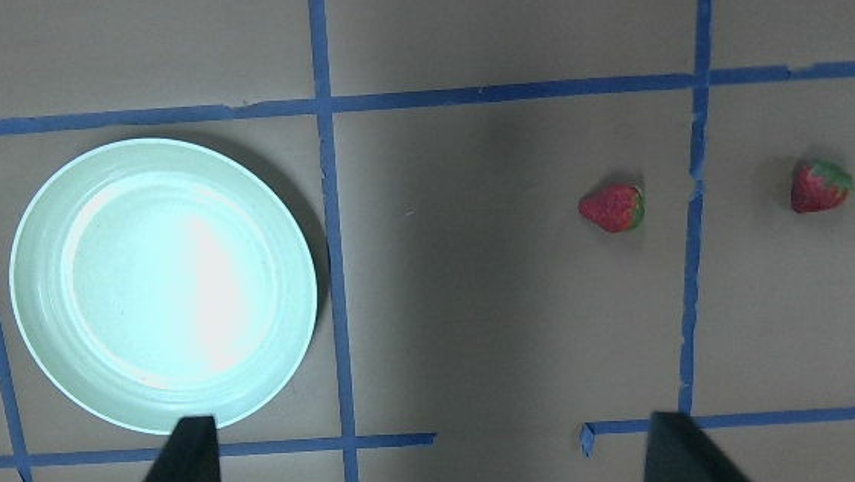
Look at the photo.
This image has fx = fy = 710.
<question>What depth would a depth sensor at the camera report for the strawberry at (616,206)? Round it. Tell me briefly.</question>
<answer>Roughly 44 cm from the viewpoint.</answer>
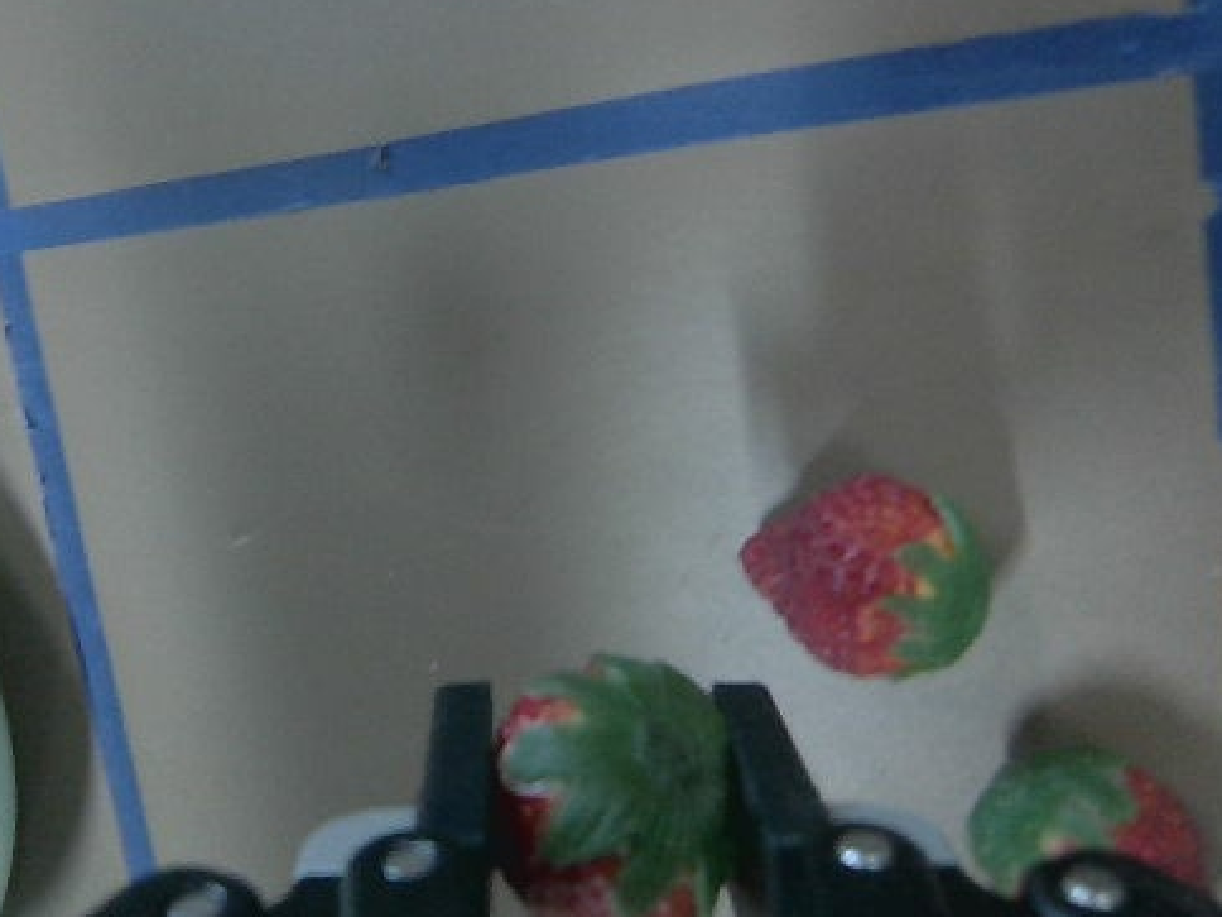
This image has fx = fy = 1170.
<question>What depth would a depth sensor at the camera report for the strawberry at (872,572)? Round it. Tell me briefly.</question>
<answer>Roughly 17 cm from the viewpoint.</answer>
